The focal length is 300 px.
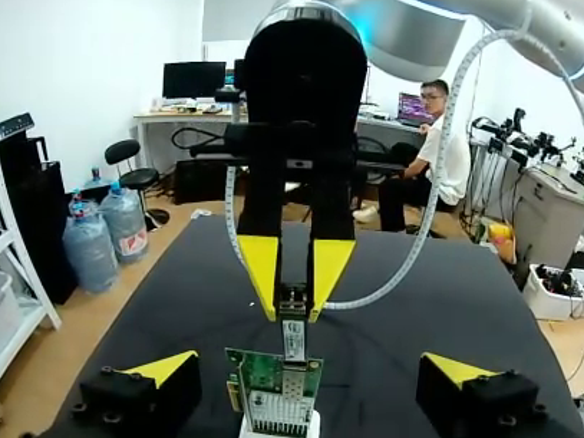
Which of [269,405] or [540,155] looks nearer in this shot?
[269,405]

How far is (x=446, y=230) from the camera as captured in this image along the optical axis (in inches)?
88.78

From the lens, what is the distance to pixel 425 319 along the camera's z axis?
400 mm

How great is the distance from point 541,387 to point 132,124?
9.625ft

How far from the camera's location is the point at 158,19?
2.239 m

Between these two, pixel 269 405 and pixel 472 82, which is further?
pixel 472 82

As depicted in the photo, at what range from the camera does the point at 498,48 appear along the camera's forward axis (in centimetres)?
209.7

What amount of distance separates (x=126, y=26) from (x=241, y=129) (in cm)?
267.2

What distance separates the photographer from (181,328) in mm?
371

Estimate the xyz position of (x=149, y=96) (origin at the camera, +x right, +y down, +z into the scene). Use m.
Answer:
(-1.360, -1.188, 2.502)

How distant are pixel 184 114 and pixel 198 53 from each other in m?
1.113

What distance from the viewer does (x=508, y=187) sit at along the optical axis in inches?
70.62

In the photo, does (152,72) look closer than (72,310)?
No

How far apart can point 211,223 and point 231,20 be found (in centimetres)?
285.8

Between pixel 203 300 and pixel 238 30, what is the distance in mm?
3021

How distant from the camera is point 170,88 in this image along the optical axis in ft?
8.375

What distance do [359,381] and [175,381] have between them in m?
0.290

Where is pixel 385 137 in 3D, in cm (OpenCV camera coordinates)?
(85.4, -77.3, 264.6)

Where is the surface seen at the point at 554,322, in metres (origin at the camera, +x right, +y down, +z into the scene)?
(1.676, 0.618, 1.295)

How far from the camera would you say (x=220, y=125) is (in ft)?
9.696

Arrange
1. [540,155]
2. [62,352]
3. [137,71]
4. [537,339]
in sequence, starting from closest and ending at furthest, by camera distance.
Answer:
[537,339] < [62,352] < [540,155] < [137,71]

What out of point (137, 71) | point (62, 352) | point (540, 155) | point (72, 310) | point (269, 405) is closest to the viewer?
point (269, 405)

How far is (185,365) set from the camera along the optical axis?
0.303 ft
